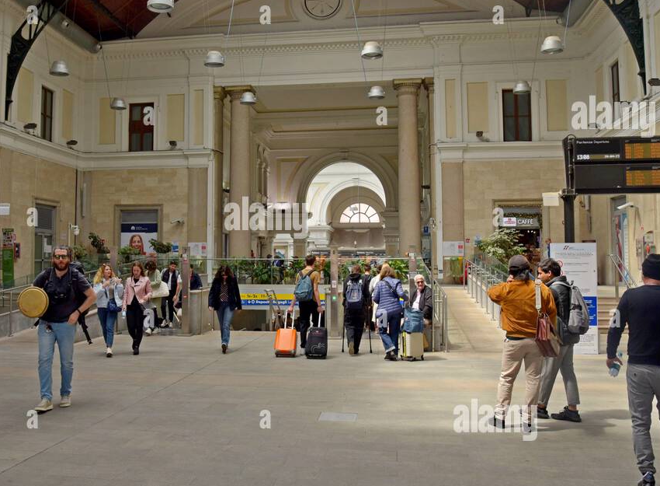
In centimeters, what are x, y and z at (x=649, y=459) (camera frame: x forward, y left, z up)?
(476, -216, -147)

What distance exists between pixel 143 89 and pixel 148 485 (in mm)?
28424

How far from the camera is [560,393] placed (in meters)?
8.55

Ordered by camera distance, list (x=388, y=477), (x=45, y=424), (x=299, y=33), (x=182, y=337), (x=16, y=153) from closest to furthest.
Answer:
(x=388, y=477), (x=45, y=424), (x=182, y=337), (x=16, y=153), (x=299, y=33)

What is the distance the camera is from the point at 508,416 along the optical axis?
6.92 m

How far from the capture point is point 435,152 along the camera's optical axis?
29.0m

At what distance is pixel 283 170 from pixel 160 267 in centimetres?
2652

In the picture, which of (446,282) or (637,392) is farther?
(446,282)

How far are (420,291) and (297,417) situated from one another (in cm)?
563

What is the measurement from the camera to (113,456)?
5.23 m

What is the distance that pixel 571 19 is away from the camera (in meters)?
28.1

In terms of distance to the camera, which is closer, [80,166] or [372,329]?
[372,329]

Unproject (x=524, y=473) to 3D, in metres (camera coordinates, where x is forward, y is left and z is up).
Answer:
(5.07, -1.42, -1.70)

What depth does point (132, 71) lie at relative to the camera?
30.7 m

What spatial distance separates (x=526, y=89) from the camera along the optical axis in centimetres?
2543

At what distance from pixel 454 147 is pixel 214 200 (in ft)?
34.8

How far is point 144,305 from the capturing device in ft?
42.4

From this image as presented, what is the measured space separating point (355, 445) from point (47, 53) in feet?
86.7

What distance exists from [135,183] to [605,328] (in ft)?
68.3

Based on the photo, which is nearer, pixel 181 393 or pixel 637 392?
pixel 637 392

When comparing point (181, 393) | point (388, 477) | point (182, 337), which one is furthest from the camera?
point (182, 337)

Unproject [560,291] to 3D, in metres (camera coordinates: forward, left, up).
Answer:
(7.17, -2.36, -0.50)

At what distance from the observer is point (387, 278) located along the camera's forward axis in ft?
40.4
